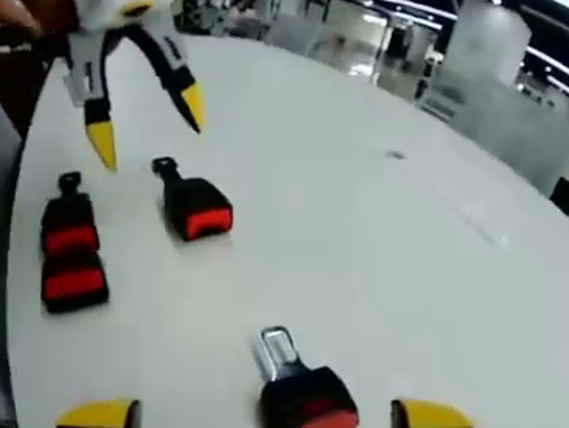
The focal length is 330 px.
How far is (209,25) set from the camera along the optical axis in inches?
184.45

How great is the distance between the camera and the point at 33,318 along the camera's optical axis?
18.2 cm

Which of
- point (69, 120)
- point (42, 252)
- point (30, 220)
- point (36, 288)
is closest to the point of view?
point (36, 288)

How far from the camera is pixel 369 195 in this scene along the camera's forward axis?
0.441m

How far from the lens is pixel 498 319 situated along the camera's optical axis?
0.303 metres

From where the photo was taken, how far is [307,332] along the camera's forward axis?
0.239 meters

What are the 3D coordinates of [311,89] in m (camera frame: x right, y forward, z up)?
(0.084, 0.905, 0.360)

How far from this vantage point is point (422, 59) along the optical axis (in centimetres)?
454.1

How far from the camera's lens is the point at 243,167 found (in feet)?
1.381

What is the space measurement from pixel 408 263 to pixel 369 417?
18.8 centimetres

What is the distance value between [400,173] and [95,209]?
46.4 cm

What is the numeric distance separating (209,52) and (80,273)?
46.40 inches

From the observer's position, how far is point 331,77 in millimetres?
1183

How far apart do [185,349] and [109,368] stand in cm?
5.4

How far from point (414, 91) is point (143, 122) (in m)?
5.192

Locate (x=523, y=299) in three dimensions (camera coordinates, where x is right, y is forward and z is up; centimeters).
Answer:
(32.6, 34.9, -9.9)

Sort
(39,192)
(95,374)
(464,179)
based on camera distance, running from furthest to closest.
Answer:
1. (464,179)
2. (39,192)
3. (95,374)

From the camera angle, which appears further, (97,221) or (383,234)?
(383,234)

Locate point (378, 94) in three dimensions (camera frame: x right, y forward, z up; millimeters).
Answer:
(353, 1139, 450)

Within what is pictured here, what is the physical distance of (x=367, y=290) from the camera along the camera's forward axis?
29.1 cm

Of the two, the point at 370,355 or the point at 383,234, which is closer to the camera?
the point at 370,355

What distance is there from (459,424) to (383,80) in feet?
19.101

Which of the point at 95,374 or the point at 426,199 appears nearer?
the point at 95,374
